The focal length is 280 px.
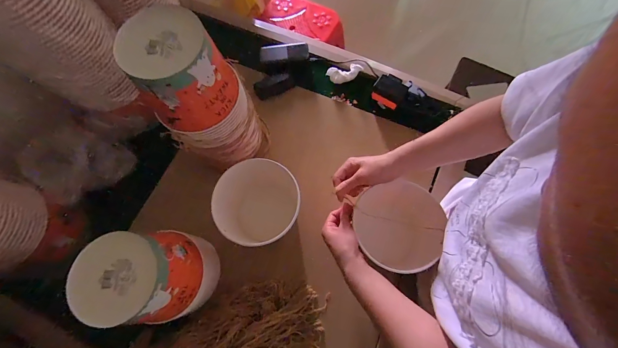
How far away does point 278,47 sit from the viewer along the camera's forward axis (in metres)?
0.730

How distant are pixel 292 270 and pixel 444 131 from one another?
16.01 inches

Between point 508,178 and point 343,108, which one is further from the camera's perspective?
point 343,108

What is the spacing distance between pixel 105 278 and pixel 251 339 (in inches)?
10.57

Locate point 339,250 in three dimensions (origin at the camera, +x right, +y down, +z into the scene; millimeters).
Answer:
(52, 130, 473)

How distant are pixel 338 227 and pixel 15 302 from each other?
59.1cm

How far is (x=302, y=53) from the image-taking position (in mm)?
740

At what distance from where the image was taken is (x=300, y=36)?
79.2cm

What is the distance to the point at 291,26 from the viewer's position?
1.008 meters

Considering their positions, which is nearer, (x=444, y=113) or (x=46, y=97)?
(x=46, y=97)

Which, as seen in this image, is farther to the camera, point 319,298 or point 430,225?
point 319,298

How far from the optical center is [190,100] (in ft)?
1.399

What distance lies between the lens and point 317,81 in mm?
754

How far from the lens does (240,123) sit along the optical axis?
1.817ft

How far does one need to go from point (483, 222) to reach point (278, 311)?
0.409 meters

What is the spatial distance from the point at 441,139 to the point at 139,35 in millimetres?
487

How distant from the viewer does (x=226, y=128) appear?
0.527m

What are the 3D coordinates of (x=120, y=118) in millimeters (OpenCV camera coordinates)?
(-413, -122, 608)

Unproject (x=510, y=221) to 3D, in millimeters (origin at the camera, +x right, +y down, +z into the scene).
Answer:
(216, 50, 297)

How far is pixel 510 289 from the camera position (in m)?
0.272

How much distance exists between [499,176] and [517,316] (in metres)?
0.174

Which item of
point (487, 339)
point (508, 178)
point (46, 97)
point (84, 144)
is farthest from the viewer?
point (84, 144)

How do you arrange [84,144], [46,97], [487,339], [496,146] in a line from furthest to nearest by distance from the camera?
[84,144]
[46,97]
[496,146]
[487,339]
